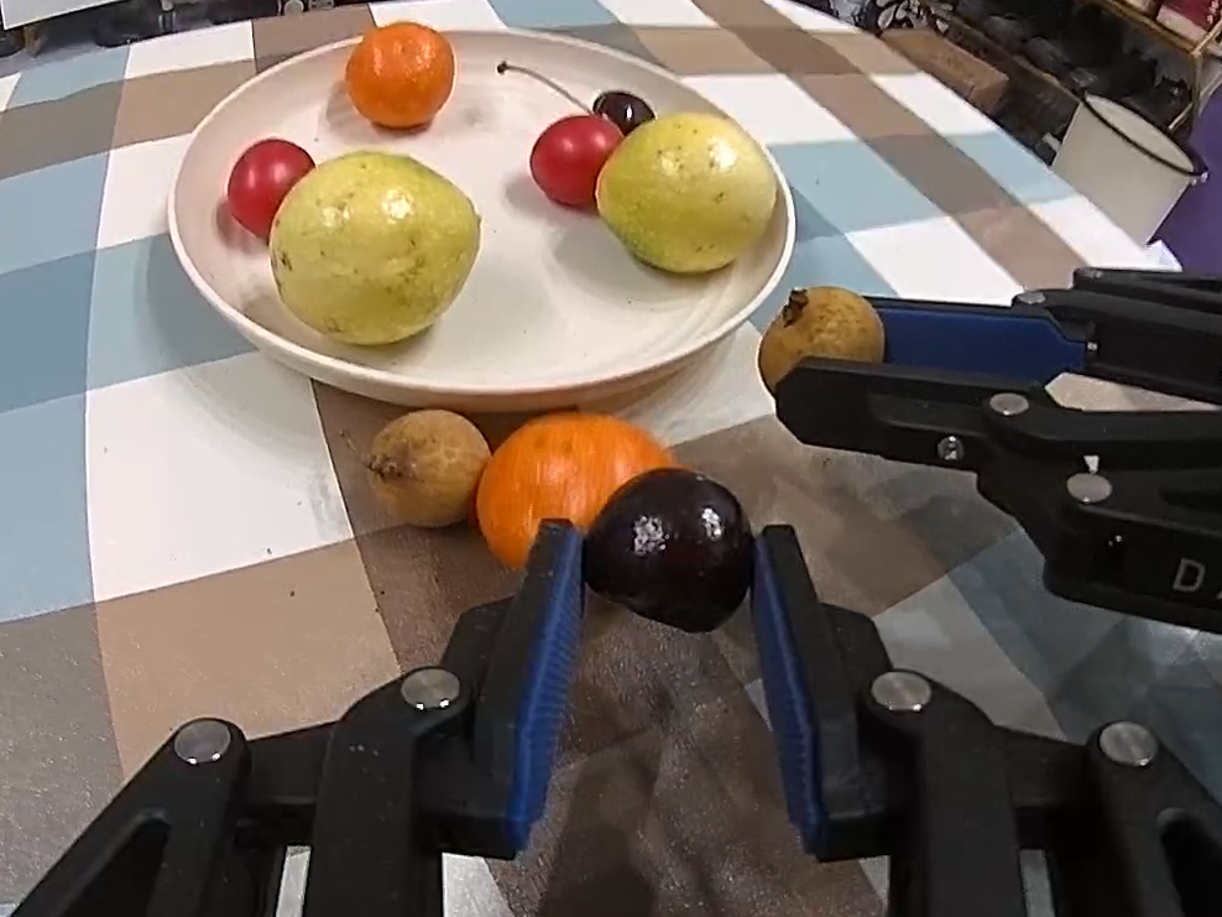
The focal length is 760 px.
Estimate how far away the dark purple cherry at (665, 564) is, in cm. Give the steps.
Physical span ≈ 2.5 cm
Endpoints: (640, 615), (708, 479)
Span in the image = √((708 - 640)² + (615 - 479)²) = 152 px
Depth = focal length · physical span / span in the image = 760 · 2.5 / 152 = 12.5 cm
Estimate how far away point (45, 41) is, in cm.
108.1
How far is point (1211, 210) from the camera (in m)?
1.058
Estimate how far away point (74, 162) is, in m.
0.224
